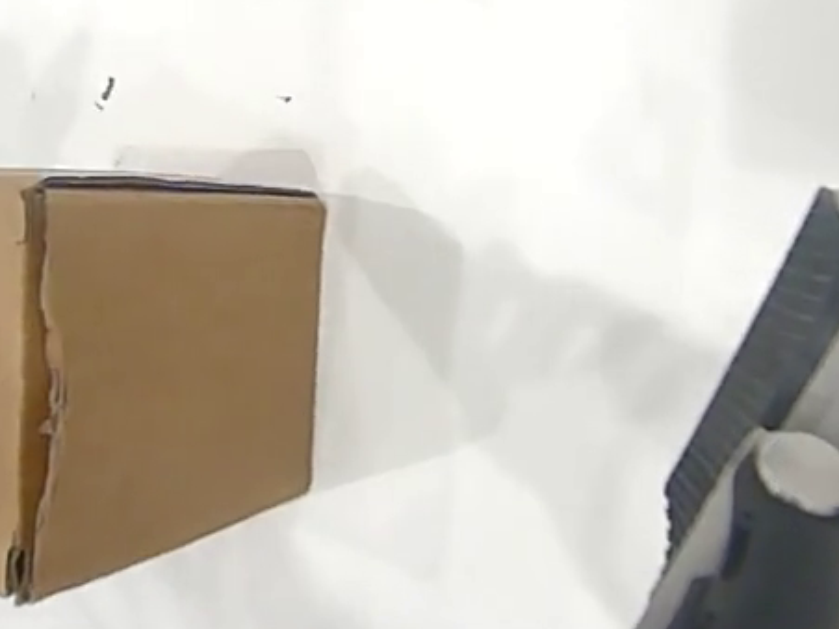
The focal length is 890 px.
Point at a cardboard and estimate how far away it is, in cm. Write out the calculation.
Pixel: (108, 349)
Edges: (79, 583), (89, 174)
Size in the image = sqrt((89 - 79)^2 + (583 - 174)^2) = 409 px
True size: about 8.1 cm
Distance from the camera = focal length * true size / size in the image = 890 * 8.1 / 409 = 17.6 cm
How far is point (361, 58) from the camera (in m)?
0.216
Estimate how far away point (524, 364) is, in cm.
18.7
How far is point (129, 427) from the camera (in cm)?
17.9
